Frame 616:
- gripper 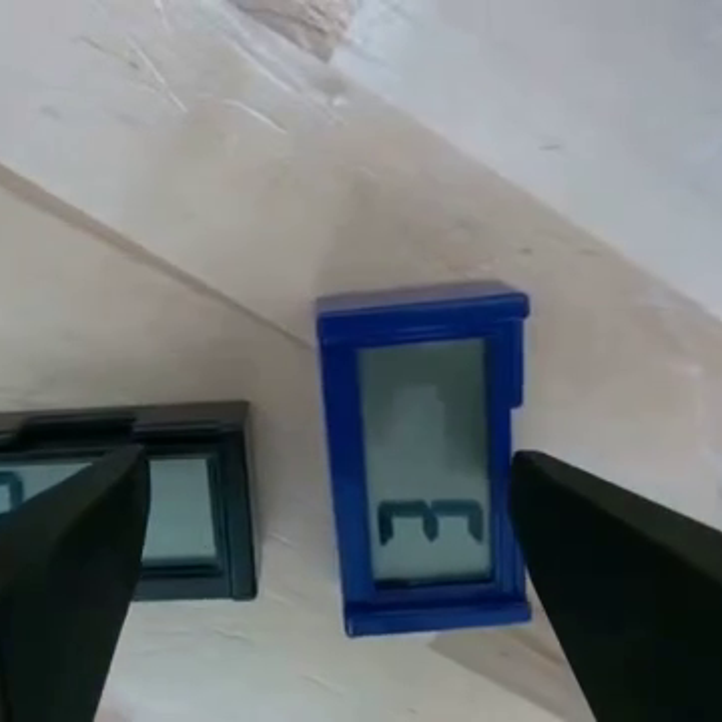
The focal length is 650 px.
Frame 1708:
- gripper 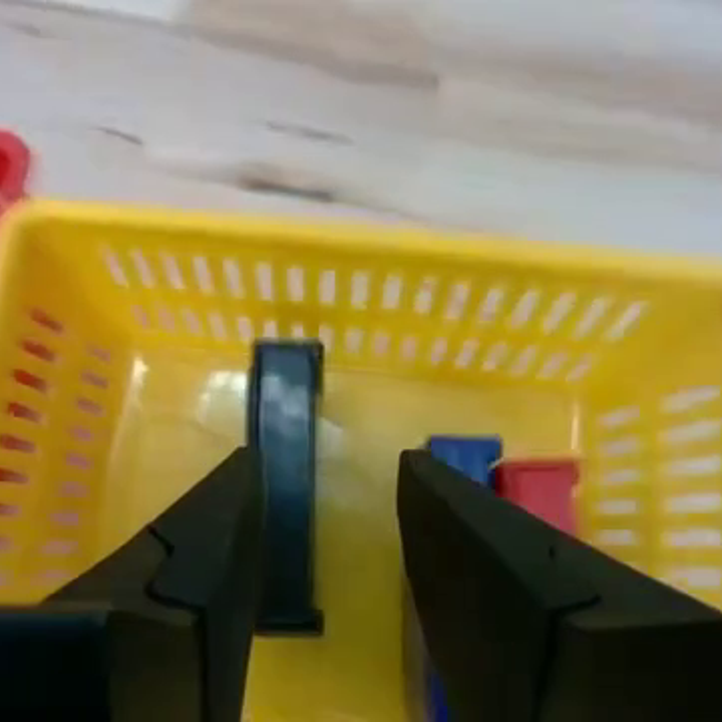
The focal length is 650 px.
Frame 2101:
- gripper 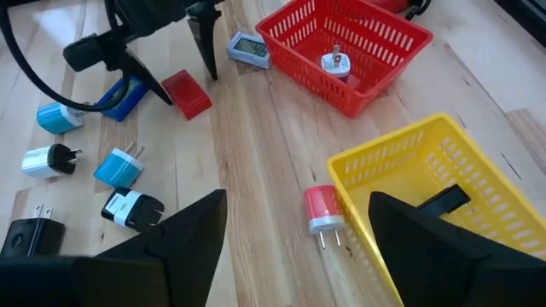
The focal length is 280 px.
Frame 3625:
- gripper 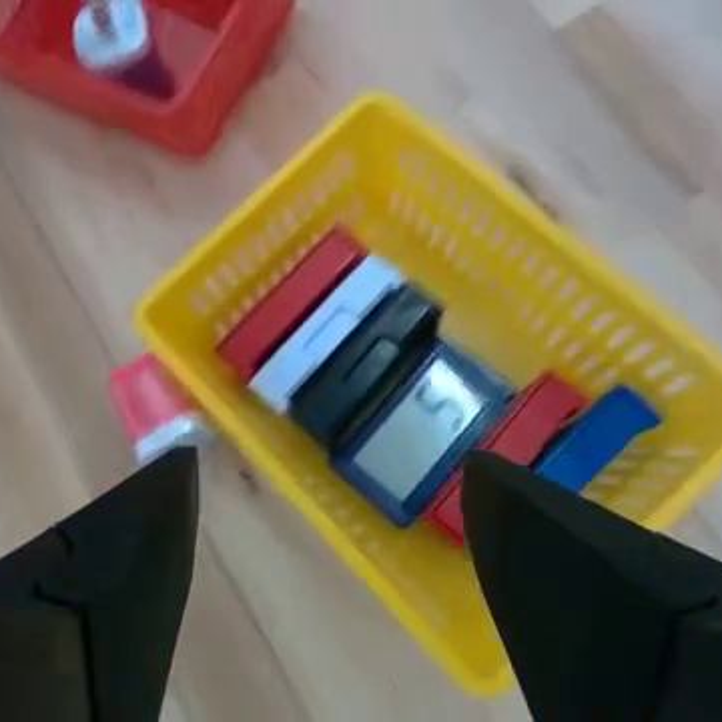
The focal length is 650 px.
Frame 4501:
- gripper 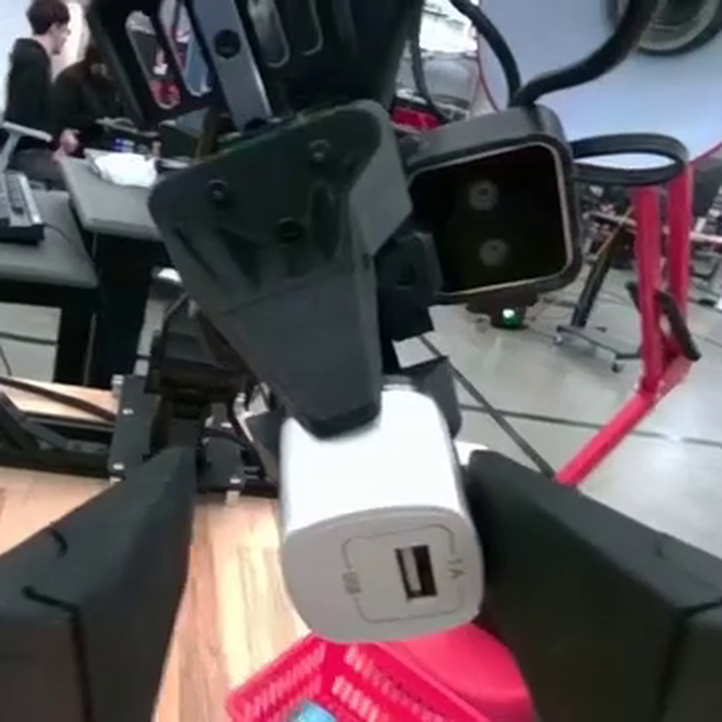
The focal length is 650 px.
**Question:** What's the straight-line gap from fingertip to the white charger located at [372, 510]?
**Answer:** about 0.6 inches

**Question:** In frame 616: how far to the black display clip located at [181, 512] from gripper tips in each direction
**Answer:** 1.1 inches to the left, 0.5 inches down, 0.3 inches forward

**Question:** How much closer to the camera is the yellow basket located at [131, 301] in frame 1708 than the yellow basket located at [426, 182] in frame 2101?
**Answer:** 3.8 inches

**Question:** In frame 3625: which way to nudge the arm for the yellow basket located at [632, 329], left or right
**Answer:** right

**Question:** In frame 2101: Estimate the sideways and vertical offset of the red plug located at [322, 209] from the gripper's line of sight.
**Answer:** 1.2 inches to the right, 2.7 inches down

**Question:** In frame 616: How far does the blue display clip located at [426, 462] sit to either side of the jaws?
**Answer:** 0.7 inches to the right

